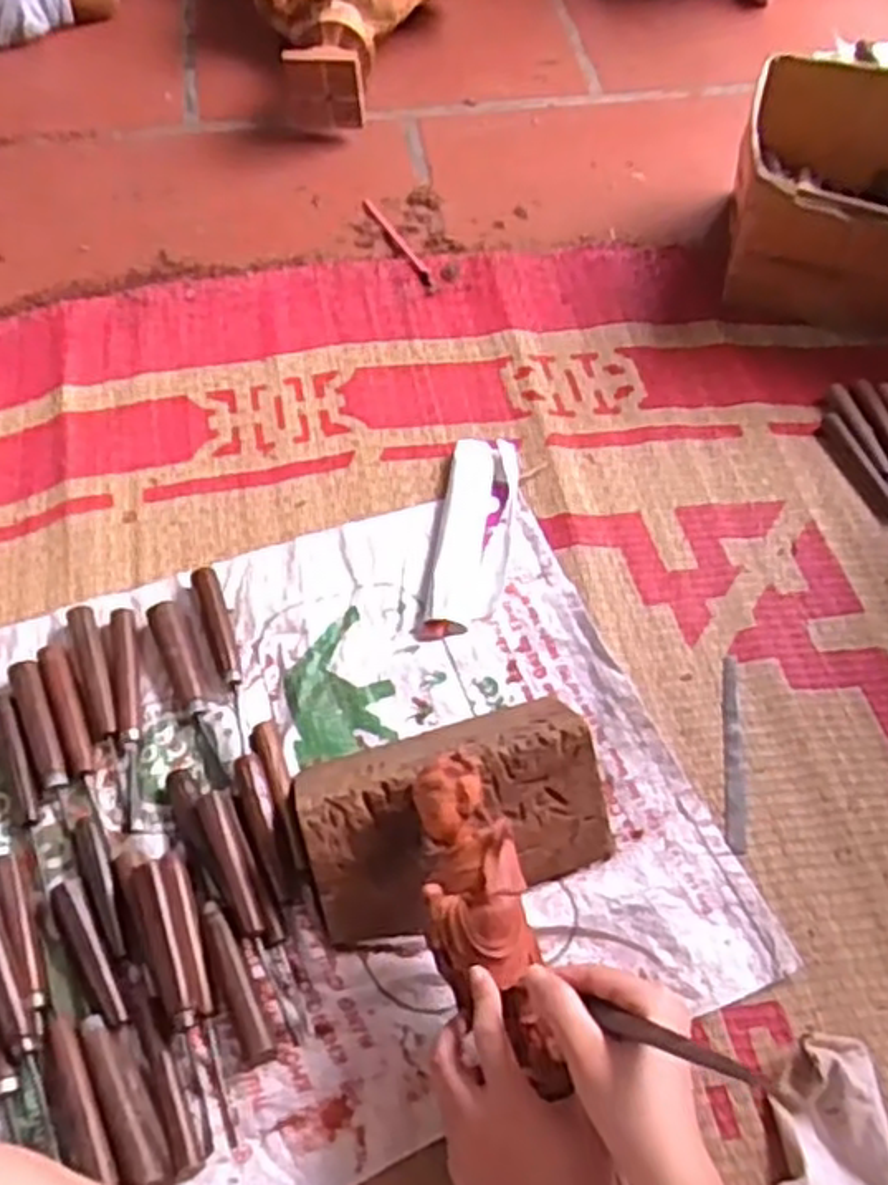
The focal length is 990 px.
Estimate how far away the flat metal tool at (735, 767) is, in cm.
77.5
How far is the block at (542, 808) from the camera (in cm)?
69.7
